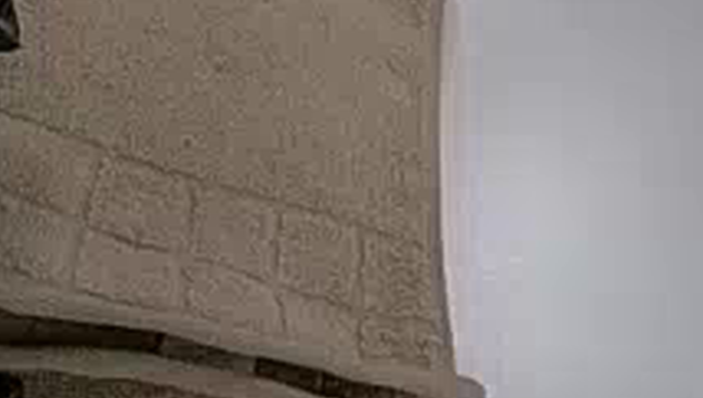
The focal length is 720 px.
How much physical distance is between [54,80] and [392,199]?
127 mm

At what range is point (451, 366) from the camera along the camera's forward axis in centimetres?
23.8

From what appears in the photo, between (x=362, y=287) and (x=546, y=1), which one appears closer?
(x=362, y=287)

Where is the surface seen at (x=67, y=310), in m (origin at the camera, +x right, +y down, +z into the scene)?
(-0.079, 0.031, 0.193)

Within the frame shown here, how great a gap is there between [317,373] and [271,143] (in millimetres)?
85

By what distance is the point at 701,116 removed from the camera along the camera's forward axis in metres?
0.40

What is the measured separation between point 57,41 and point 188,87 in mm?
48

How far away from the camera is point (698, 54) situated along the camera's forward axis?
0.43 m

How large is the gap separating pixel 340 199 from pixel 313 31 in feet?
0.27

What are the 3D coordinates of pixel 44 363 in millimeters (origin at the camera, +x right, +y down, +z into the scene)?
(-81, 43, 182)

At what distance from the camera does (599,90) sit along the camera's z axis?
1.214 ft

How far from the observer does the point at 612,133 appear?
0.36 meters

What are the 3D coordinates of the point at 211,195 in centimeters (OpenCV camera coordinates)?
(-4.7, -0.1, 23.6)

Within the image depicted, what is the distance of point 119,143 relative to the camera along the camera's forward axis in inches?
9.17

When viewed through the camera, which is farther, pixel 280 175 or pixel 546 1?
pixel 546 1

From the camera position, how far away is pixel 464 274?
267 millimetres

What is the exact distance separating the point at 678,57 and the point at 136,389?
35.7 cm

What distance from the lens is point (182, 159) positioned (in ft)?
0.79

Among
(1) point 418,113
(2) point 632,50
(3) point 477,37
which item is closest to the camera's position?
(1) point 418,113

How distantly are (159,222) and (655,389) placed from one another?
0.643 feet

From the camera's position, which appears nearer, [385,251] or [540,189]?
[385,251]

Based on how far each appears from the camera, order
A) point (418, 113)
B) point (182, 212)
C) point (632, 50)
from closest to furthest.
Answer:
point (182, 212) < point (418, 113) < point (632, 50)

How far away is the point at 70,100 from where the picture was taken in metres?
0.23
